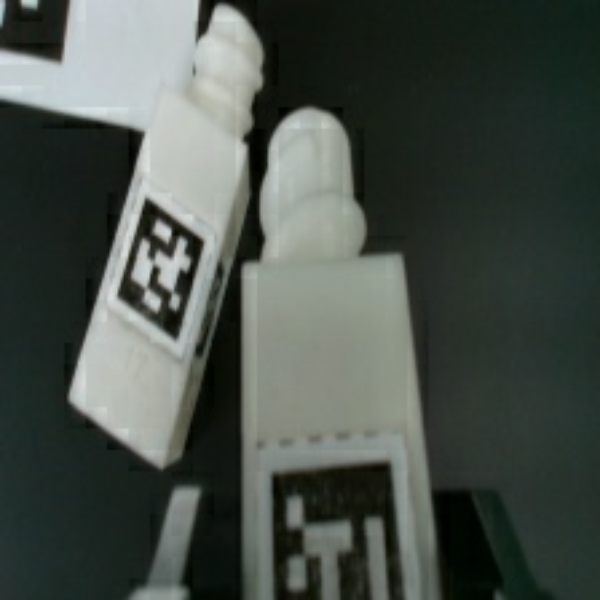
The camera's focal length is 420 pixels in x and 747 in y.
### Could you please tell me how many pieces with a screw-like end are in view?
Two

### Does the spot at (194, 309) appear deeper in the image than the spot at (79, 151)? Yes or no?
no

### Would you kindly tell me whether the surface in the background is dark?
Yes, it is dark

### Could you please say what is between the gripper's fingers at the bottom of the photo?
A white piece with a black-and-white tag

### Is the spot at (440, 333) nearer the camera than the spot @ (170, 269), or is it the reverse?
the spot @ (170, 269)

